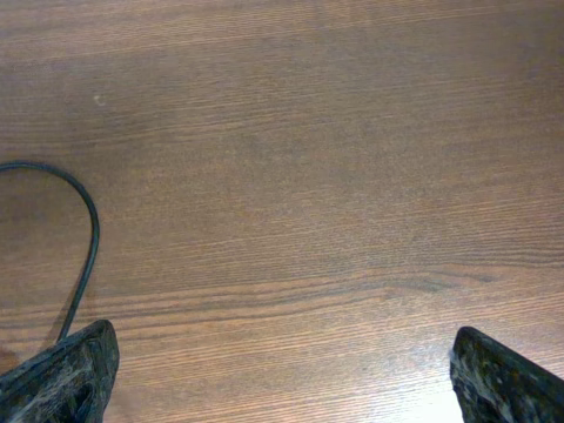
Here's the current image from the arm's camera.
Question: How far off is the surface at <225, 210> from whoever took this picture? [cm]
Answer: 34.5 cm

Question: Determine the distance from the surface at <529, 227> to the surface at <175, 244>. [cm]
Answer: 32.6 cm

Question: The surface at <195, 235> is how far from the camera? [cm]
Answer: 33.9 cm

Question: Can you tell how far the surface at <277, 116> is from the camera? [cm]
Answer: 36.9 cm

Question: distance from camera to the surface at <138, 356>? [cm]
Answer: 31.5 cm

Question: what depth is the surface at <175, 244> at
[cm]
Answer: 33.7 cm

